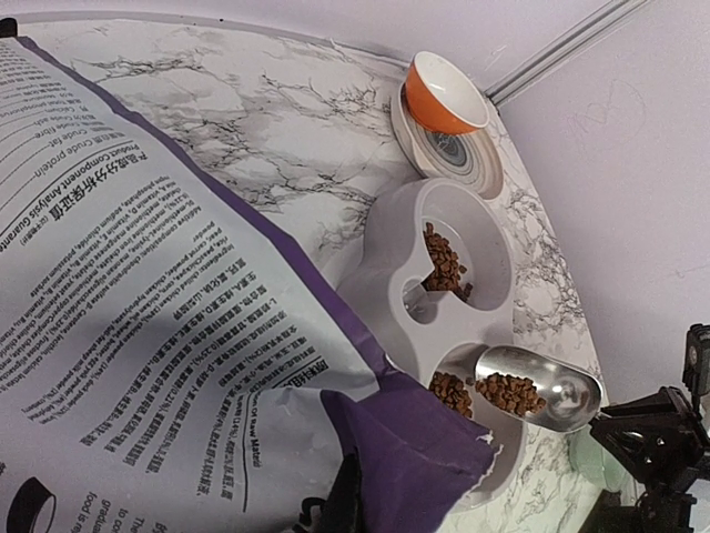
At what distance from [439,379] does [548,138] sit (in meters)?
0.549

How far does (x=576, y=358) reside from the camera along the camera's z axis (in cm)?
48.9

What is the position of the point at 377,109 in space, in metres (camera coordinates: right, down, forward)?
(0.018, -0.189, 0.403)

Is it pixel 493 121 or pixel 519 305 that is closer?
pixel 519 305

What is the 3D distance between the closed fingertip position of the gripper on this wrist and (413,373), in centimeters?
15.6

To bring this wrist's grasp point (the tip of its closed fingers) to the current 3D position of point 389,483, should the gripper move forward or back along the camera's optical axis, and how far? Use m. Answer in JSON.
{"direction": "back", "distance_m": 0.017}

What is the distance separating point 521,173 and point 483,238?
0.930 feet

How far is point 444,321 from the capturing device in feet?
0.890

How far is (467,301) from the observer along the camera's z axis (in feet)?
1.169

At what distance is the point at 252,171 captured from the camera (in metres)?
0.281

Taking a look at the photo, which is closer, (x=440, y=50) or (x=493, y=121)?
(x=440, y=50)

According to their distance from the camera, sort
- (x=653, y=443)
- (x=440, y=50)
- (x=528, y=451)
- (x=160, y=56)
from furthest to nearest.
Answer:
(x=440, y=50) → (x=528, y=451) → (x=160, y=56) → (x=653, y=443)

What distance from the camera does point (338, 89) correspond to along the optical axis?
378mm

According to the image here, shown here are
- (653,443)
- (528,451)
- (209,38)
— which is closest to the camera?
(653,443)

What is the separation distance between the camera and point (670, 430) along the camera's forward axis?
0.692 ft

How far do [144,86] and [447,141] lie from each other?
1.143 ft

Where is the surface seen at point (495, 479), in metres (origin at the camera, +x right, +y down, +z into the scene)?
(0.108, 0.166, 0.261)

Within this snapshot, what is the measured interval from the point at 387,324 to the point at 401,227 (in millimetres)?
87

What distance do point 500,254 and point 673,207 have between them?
39.3 cm

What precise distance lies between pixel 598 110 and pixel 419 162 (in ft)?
1.422

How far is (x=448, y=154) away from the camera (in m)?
0.434

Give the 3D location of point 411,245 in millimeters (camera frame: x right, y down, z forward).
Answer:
(37, -21, 283)

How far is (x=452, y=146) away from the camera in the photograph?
447 millimetres

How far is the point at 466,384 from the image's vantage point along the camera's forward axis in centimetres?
32.3

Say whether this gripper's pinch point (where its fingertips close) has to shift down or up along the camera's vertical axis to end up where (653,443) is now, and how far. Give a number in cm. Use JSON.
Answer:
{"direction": "down", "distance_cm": 8.7}

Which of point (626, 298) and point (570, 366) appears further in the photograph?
point (626, 298)

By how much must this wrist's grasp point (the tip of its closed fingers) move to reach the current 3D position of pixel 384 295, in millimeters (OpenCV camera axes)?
(14, -38, 160)
